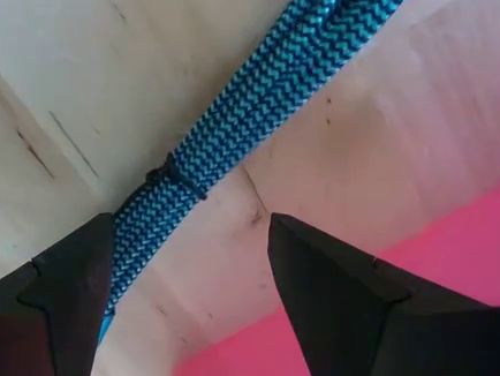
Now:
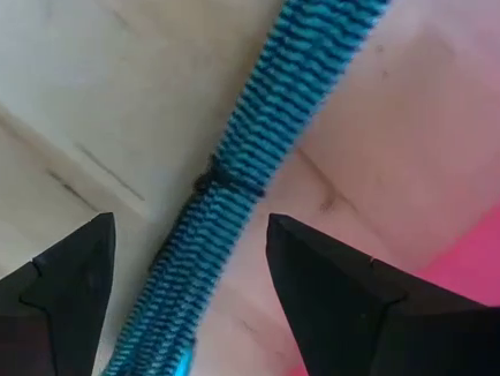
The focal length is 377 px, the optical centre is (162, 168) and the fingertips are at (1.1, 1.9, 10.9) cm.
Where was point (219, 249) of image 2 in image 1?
[155, 236]
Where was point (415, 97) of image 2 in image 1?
[347, 147]
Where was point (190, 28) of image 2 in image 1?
[177, 35]
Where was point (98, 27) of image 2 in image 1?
[95, 12]
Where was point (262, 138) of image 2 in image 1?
[215, 150]
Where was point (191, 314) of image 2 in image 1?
[118, 287]
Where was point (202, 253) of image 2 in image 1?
[140, 236]
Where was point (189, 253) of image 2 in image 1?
[129, 233]
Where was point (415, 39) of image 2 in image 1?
[358, 101]
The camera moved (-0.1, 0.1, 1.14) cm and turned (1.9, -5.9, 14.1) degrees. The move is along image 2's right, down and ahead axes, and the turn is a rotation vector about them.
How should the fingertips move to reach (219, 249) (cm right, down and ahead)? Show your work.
Match in image 1: (155, 236)
Lens distortion: small
With the camera's turn undone = (155, 236) rotated by (-1.9, 5.9, -14.1) degrees = (212, 244)
Parallax in x = 212 − 219 = -7 px, too small to triangulate
Depth by eye ≈ 9.9 cm
Right of the camera = (x − centre x) × depth ÷ focal length = (219 − 162) × 9.9 ÷ 377 = 1.5 cm
Down from the camera = (y − centre y) × depth ÷ focal length = (249 − 168) × 9.9 ÷ 377 = 2.1 cm
From the fingertips = (right, down, depth) − fingertips = (1.5, 2.1, 9.9) − (1.1, 1.9, 10.9) = (0.4, 0.2, -1.0) cm
Is that point where the fingertips would close? yes
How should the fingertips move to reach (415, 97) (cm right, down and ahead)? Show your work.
Match in image 1: (347, 147)
Lens distortion: small
With the camera's turn undone = (347, 147) rotated by (-1.9, 5.9, -14.1) degrees = (387, 107)
Parallax in x = 387 − 415 = -28 px
Pixels from centre = 387 − 162 = 225 px
Depth = (focal length × move right − pixels from centre × move ahead) ÷ parallax = (377 × (-0.1) − 225 × 1.14) ÷ (-28) = (-37.7 − 256.5) ÷ (-28) = -294.2 ÷ (-28) = 10.5 cm
Right of the camera = (x − centre x) × depth ÷ focal length = (415 − 162) × 10.5 ÷ 377 = 7.0 cm
Down from the camera = (y − centre y) × depth ÷ focal length = (97 − 168) × 10.5 ÷ 377 = -2.0 cm
From the fingertips = (right, down, depth) − fingertips = (7.0, -2.0, 10.5) − (1.1, 1.9, 10.9) = (5.9, -3.9, -0.4) cm
Is that point where the fingertips would close? no
